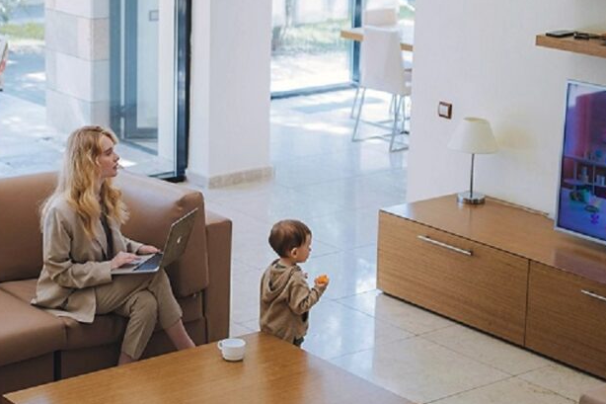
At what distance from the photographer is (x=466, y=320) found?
6.58 meters

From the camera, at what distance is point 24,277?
233 inches

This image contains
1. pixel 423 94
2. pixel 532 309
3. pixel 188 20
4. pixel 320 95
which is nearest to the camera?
pixel 532 309

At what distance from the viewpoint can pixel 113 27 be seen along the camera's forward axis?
8.54m

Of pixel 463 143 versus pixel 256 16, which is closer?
pixel 463 143

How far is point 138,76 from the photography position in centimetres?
878

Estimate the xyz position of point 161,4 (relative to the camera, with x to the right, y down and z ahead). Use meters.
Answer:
(-0.91, -1.27, 8.73)

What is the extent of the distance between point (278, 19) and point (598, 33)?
5.63 meters

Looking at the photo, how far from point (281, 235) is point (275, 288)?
0.71 feet

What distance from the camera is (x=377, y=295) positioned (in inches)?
276

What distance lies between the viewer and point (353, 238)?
26.1 feet

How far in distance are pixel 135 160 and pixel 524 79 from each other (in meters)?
3.08

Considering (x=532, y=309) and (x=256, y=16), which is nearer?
(x=532, y=309)

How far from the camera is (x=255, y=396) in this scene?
4.79 metres

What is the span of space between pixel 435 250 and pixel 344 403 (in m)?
2.02

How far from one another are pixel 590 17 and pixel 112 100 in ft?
11.2

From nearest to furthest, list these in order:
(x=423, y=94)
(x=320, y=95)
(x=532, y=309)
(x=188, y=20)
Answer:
(x=532, y=309)
(x=423, y=94)
(x=188, y=20)
(x=320, y=95)

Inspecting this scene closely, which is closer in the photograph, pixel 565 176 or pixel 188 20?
pixel 565 176

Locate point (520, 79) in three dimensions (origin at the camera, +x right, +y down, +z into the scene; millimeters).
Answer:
(1119, -629, 6900)

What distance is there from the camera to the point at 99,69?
8.54 meters

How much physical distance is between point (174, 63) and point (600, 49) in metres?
3.56

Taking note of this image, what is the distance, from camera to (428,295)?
676cm

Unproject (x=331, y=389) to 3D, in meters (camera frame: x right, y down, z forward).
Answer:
(0.10, 0.68, 4.87)
